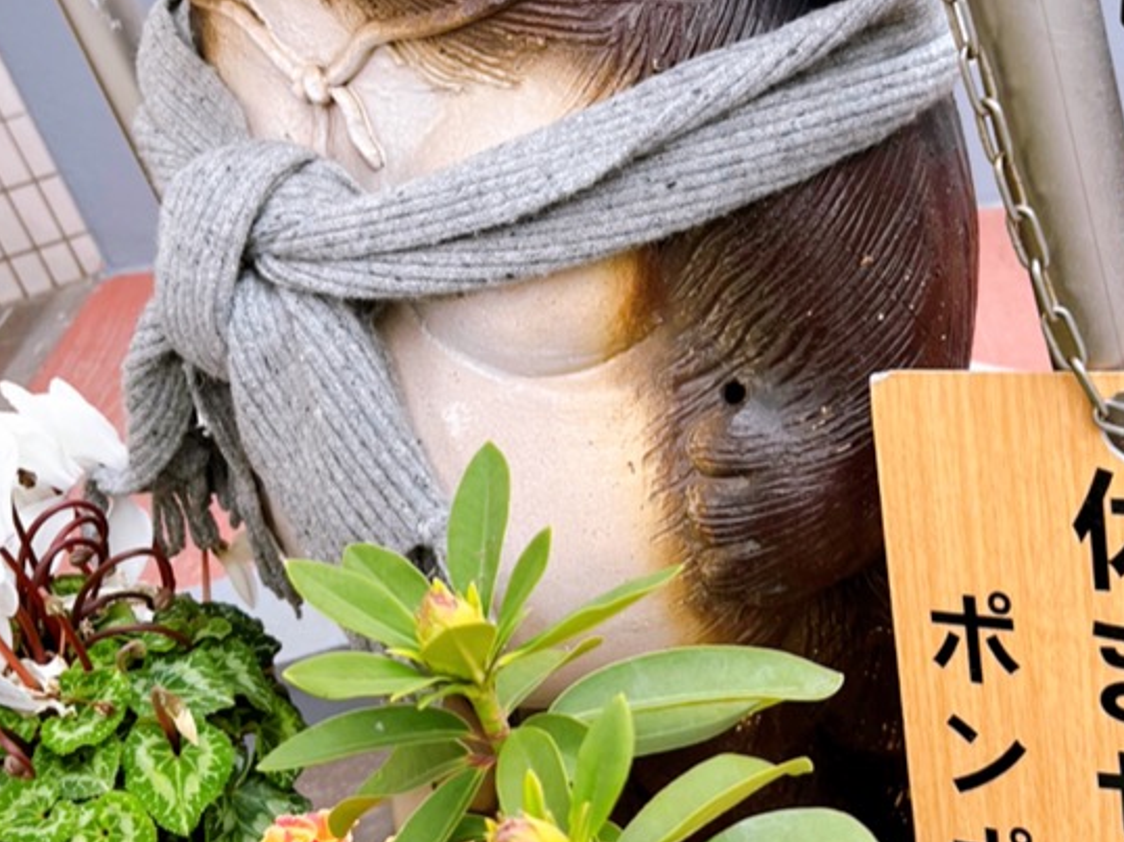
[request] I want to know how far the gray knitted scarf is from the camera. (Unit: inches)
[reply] 41.8 in
